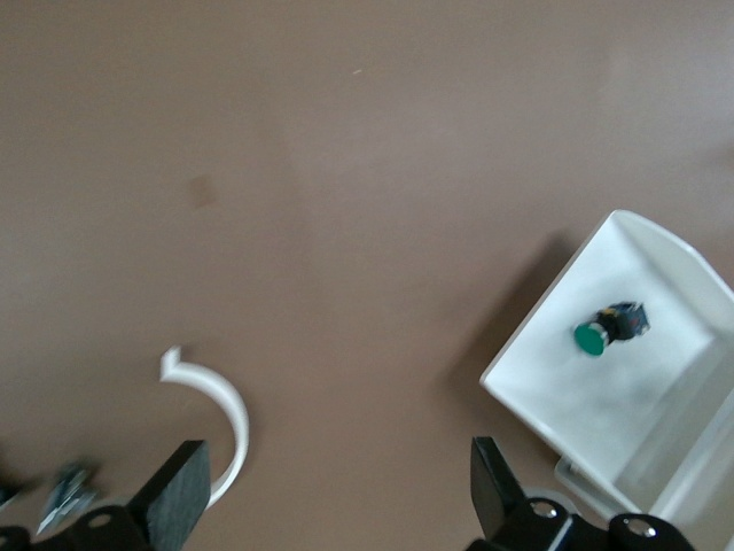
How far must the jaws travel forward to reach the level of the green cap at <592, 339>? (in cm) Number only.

33.6

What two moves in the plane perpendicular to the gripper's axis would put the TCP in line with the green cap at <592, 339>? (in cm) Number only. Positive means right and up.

26.1, -3.4

